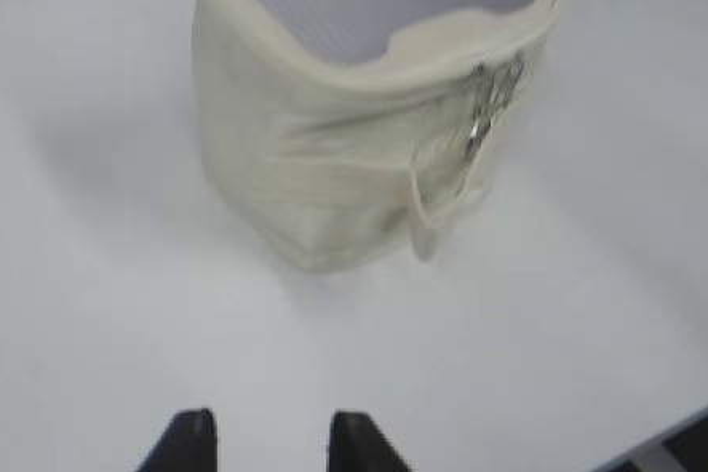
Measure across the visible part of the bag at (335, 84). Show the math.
Real size ≈ 19.2 cm
Edges: (194, 84), (528, 84)
Size in the image = 528 - 194 = 334 px
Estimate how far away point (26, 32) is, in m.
0.649
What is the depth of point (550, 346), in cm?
44.1
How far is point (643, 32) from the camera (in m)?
0.653
